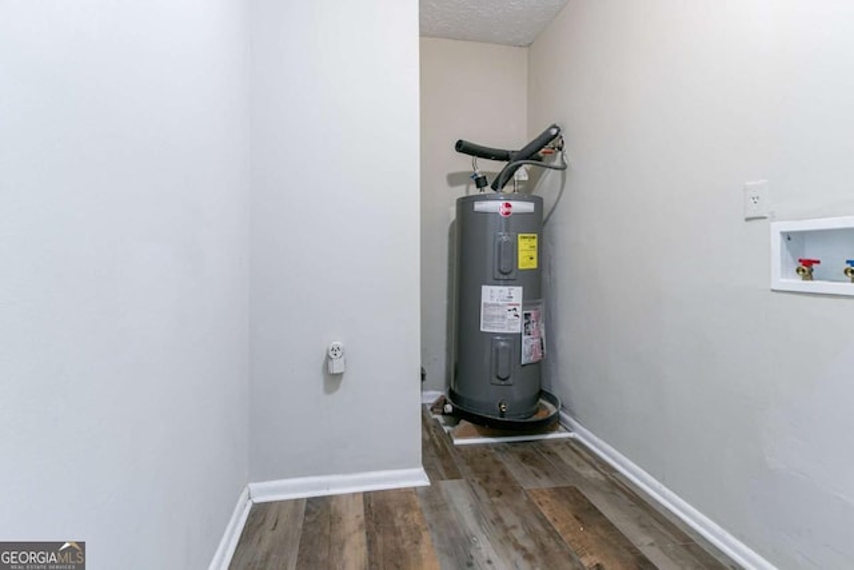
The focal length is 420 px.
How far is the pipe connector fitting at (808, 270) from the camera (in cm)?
113.9
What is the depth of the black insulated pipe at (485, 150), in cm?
256.9
